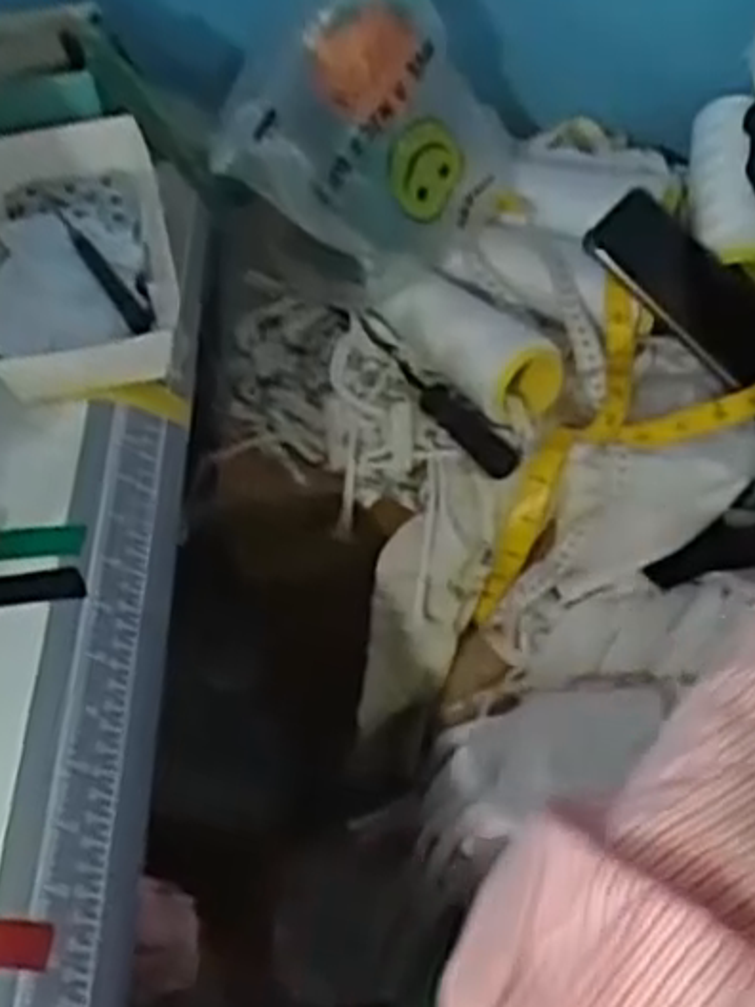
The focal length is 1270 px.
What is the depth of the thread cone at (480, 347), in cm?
83.1
